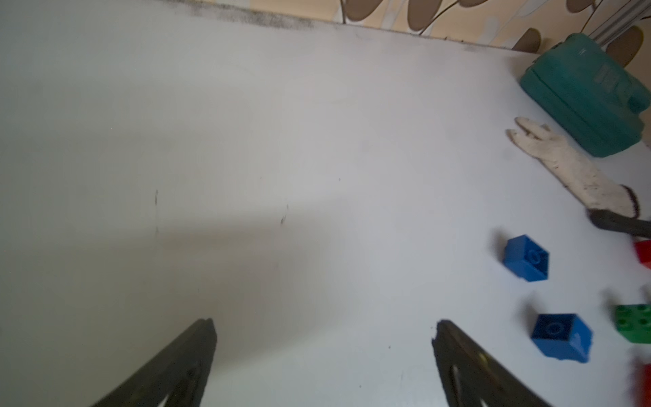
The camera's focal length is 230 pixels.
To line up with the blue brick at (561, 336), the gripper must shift right.
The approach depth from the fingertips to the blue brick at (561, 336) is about 2.6 in.
